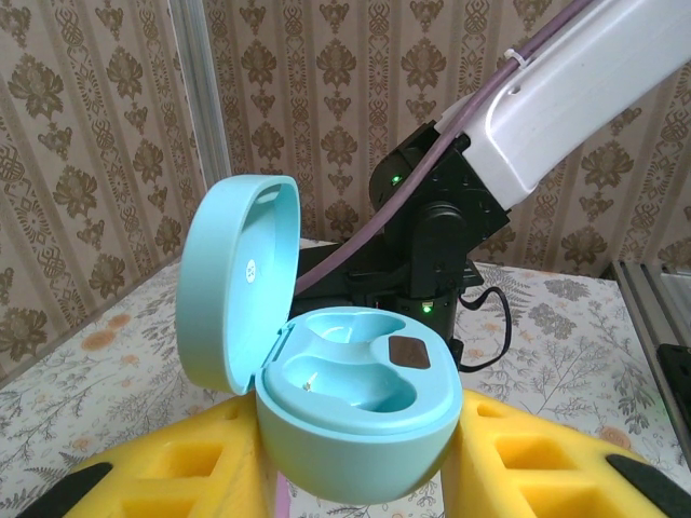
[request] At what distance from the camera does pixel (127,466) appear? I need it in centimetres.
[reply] 6.3cm.
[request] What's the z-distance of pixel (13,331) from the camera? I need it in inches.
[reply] 20.5in.
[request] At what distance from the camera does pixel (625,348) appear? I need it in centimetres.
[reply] 50.9cm.
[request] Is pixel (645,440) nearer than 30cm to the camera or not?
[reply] No.
